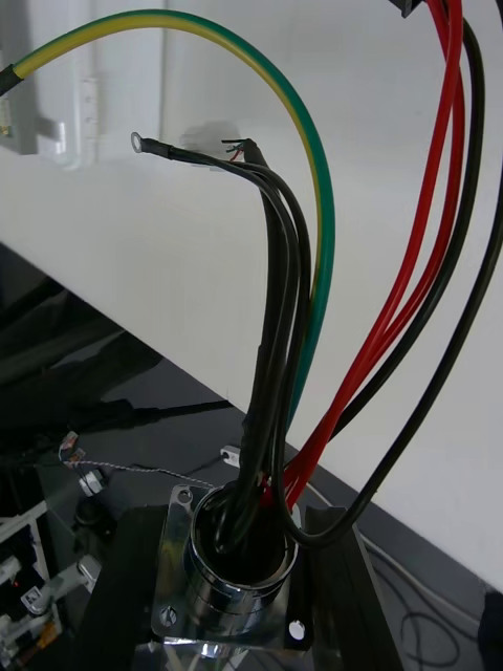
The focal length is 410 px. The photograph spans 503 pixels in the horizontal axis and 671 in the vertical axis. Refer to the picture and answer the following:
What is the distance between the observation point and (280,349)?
0.290 feet

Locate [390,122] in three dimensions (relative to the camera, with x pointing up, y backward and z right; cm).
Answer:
(14.6, -28.1, 9.8)

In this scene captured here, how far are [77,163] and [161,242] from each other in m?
0.12

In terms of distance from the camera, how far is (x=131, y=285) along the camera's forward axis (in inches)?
20.62

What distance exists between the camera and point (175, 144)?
0.40 meters

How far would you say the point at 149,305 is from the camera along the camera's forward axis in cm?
51.6

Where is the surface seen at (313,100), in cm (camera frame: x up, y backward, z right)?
(17.6, -30.8, 5.0)

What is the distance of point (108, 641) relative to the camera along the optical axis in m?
0.07

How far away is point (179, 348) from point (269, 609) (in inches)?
17.09

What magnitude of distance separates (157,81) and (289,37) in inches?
5.81

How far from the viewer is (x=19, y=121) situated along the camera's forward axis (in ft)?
1.04

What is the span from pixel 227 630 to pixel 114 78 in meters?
0.42

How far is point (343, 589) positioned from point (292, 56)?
34.4cm

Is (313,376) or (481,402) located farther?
(313,376)

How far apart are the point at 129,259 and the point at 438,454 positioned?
0.40 meters

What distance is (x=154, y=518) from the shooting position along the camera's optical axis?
0.10m

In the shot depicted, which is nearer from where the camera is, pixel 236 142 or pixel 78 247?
pixel 236 142

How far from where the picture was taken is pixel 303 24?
0.29 meters

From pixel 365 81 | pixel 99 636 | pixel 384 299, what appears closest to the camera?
pixel 99 636

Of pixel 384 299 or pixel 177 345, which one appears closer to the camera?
pixel 384 299

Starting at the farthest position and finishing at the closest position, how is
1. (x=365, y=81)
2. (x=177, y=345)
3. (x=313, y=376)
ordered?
(x=177, y=345)
(x=313, y=376)
(x=365, y=81)

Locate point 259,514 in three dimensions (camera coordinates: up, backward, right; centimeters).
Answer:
(-4.0, -9.1, 0.3)

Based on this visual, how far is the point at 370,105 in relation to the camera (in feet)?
0.94
